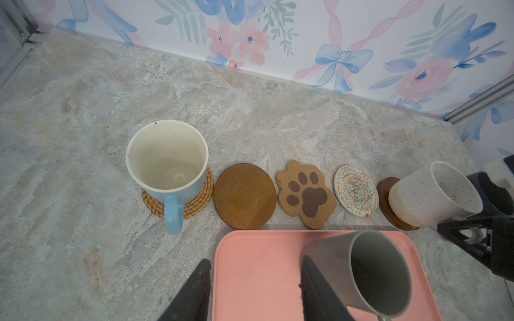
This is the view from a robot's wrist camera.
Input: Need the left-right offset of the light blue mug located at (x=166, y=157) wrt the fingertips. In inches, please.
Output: Looks like 4.7 in to the left.
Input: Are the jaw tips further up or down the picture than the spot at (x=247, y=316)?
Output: In the picture, the jaw tips appear further up.
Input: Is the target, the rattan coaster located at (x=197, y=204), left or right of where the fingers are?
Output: I'd say left.
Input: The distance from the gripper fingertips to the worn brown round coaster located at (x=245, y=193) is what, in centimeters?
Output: 21.2 cm, roughly.
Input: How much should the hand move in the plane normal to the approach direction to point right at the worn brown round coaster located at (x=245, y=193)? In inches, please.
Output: Move 0.4 in to the left and 3.5 in down.
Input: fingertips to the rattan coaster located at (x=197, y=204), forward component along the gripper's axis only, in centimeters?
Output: 16.8 cm in the pointing direction.
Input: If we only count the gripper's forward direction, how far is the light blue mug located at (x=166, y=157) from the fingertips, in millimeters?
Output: That'd be 176 mm.
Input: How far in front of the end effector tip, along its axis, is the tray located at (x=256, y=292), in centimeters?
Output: The tray located at (x=256, y=292): 9.3 cm.
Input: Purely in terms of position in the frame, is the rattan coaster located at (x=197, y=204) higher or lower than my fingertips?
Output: The rattan coaster located at (x=197, y=204) is higher in the frame.
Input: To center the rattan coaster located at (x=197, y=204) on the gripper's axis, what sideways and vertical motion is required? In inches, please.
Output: The in-plane displacement from the gripper axis to the rattan coaster located at (x=197, y=204) amounts to 3.3 in to the left and 3.6 in down.
